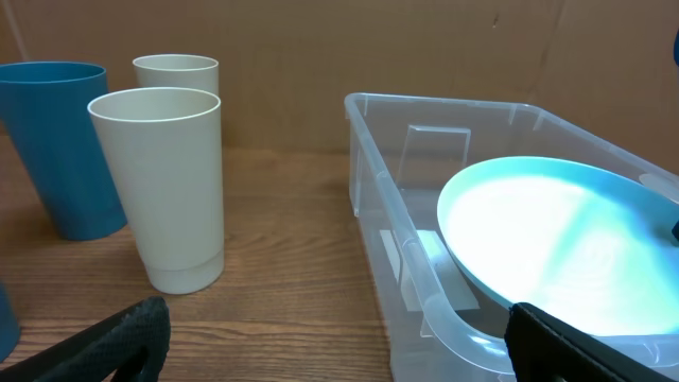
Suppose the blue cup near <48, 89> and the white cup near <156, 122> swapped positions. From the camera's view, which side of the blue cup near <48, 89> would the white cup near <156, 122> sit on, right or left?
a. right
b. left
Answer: b
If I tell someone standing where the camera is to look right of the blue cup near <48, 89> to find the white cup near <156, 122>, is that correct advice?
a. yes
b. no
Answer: a
